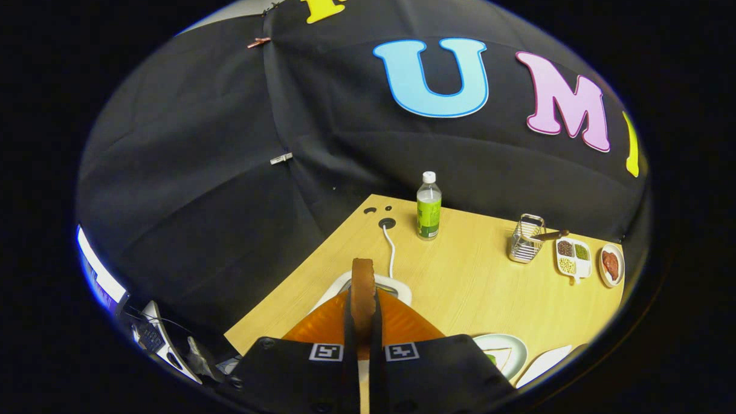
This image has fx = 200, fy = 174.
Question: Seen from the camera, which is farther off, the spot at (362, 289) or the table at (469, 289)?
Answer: the table

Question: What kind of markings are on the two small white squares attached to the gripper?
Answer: Black blocky marker patterns

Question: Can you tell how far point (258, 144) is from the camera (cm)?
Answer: ~68.4cm

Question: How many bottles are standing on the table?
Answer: One

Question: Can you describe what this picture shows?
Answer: A fisheye view over a gripper shows a light wooden table with a green-labelled bottle, a small wire basket and some dishes of food, in front of a black cloth backdrop with large colourful letters.

